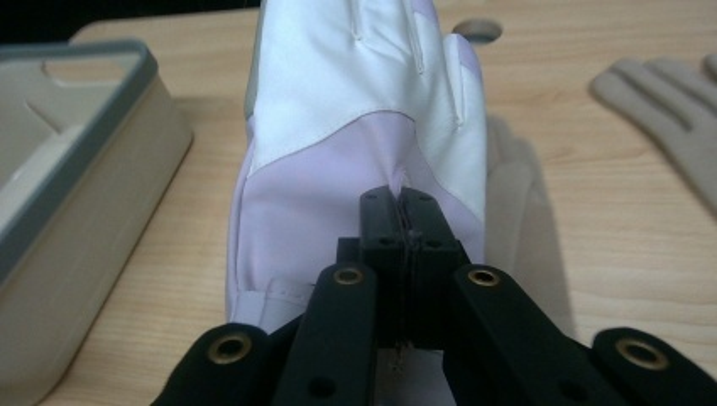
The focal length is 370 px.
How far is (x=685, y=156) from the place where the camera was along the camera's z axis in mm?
241

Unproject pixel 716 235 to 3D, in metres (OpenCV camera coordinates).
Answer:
(0.213, 0.020, 0.217)

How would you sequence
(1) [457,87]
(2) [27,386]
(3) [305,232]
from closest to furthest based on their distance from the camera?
1. (3) [305,232]
2. (1) [457,87]
3. (2) [27,386]

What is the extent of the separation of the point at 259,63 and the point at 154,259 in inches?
7.73

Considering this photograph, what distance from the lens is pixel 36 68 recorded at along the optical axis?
32.5 cm

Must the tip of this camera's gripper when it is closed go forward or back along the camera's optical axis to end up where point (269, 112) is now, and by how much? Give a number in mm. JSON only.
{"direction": "forward", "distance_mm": 19}

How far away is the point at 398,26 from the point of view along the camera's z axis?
0.16 meters

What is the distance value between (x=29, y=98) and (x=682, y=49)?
59.2cm

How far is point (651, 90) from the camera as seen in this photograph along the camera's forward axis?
0.886 feet

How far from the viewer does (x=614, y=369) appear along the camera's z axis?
0.05 meters

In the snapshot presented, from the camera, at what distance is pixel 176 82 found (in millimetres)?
407

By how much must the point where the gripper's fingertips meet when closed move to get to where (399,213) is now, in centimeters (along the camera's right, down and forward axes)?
(0.2, -0.3, -1.4)

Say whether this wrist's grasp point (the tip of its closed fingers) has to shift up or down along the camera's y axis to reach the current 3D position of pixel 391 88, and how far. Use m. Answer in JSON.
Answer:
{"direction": "up", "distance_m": 0.048}

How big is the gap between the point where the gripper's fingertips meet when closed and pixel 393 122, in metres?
0.04

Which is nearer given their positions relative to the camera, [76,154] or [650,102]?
[76,154]

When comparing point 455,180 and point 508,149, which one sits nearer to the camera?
point 455,180

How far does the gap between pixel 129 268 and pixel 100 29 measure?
0.43 m

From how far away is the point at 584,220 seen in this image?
0.24 m

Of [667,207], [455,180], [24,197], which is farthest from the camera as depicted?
[24,197]

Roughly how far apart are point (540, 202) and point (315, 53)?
0.612 ft

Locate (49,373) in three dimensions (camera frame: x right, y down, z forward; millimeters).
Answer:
(-184, 102, 218)

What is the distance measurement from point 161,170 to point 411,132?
24.5 cm

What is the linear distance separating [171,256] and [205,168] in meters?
0.09

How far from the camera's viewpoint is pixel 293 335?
0.219 feet

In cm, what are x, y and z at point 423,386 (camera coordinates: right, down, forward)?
(1.6, 4.5, 8.9)

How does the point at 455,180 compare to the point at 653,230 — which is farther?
the point at 653,230

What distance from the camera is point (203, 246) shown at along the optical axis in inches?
10.73
